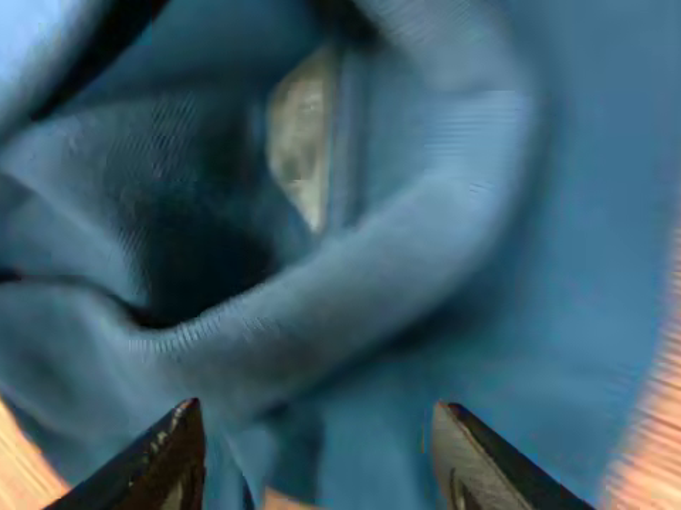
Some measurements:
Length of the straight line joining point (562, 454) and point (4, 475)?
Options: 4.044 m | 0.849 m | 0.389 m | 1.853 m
0.389 m
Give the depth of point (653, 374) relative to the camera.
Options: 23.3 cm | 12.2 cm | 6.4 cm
12.2 cm
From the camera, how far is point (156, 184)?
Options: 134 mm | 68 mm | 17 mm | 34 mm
134 mm
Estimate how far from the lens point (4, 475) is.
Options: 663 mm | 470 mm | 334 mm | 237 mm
334 mm
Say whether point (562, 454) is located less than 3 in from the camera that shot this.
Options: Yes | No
No
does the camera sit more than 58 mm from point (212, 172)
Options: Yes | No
Yes
